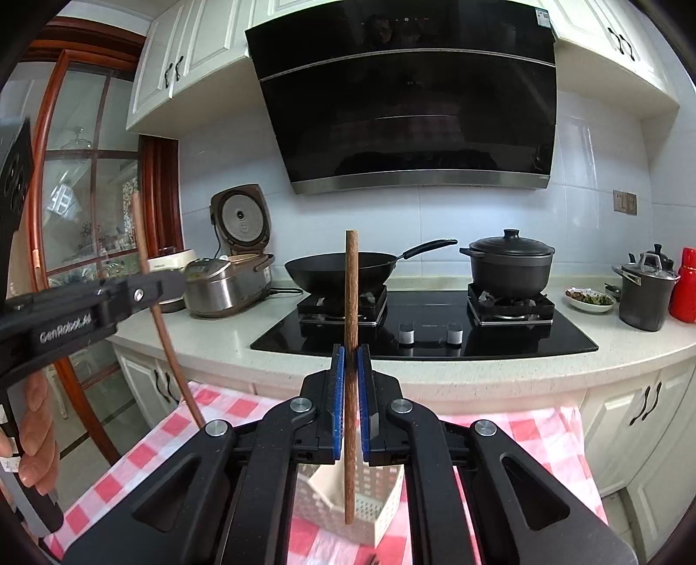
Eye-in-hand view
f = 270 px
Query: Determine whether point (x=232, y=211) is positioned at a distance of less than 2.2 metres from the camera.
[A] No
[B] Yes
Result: B
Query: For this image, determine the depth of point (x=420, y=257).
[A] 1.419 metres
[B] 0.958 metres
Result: B
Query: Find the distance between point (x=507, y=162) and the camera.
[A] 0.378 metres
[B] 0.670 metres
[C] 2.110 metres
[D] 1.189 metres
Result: B
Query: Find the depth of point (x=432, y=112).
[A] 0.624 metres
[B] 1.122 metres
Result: A
